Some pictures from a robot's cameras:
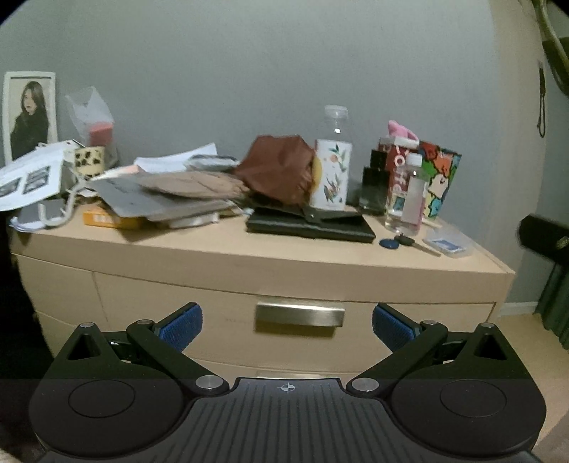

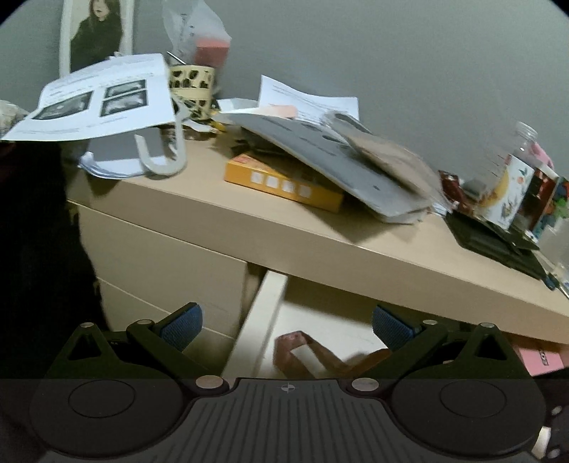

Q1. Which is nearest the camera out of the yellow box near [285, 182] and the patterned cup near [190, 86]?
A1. yellow box

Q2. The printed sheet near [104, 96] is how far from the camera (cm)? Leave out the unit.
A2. 24

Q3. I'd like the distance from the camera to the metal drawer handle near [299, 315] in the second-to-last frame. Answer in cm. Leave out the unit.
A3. 28

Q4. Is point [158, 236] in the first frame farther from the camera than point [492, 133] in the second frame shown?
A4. no

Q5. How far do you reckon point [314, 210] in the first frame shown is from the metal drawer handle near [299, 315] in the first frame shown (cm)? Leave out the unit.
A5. 15

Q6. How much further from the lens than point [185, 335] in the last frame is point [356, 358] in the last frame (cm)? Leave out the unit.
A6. 16

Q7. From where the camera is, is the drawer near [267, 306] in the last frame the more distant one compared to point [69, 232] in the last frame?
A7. no

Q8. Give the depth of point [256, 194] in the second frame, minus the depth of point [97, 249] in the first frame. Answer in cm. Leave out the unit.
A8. -4

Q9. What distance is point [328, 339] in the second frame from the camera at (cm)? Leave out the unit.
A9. 29

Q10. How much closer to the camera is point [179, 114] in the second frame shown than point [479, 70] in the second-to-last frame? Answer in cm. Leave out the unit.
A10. 15

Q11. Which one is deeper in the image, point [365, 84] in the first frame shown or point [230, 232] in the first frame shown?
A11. point [365, 84] in the first frame shown

